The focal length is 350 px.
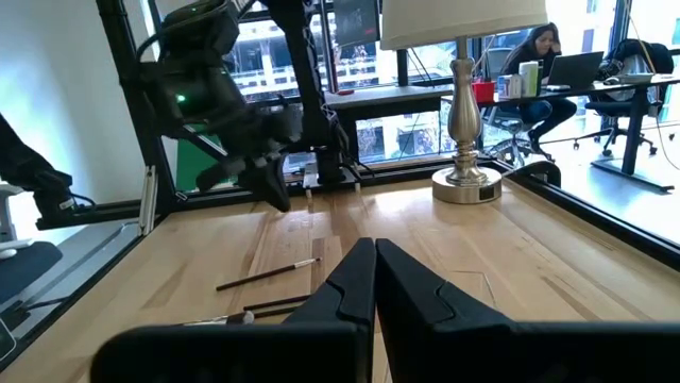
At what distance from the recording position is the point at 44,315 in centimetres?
42.0

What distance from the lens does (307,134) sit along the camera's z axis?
0.708m

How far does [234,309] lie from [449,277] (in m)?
0.260

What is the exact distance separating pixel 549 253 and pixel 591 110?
3.939 meters

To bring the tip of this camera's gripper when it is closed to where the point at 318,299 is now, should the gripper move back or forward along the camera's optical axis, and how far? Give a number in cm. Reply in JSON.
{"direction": "back", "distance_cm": 4.2}

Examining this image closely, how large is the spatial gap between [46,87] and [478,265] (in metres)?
3.581

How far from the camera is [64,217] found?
2.423 feet

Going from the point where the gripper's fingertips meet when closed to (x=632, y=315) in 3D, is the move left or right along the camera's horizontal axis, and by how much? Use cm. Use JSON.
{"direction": "right", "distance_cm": 26.2}

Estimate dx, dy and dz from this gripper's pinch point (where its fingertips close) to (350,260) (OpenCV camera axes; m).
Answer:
(-0.010, -0.001, -0.021)

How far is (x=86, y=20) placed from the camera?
282.3cm

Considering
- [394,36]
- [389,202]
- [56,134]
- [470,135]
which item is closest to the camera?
[394,36]

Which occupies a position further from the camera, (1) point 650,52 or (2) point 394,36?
(1) point 650,52

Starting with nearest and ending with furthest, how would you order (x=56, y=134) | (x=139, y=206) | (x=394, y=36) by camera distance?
(x=394, y=36)
(x=139, y=206)
(x=56, y=134)

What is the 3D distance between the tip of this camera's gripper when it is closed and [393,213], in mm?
517

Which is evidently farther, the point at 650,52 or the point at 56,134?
the point at 650,52

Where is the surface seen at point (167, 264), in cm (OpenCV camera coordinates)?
(-27.6, 11.1, 52.9)

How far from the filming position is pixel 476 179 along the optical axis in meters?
0.629

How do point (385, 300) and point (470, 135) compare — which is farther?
point (470, 135)

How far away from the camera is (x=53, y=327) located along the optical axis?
1.339 feet

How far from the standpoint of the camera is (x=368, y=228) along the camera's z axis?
57.4 centimetres

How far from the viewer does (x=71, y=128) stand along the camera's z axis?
2.915 m

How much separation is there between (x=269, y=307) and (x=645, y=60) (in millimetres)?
4155

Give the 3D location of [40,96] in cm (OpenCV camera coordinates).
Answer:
(-242.9, -76.4, 271.3)

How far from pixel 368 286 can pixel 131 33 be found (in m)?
0.780

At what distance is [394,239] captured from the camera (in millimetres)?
523

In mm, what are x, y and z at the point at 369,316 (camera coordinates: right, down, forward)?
(4, 22, 62)

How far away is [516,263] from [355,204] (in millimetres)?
325
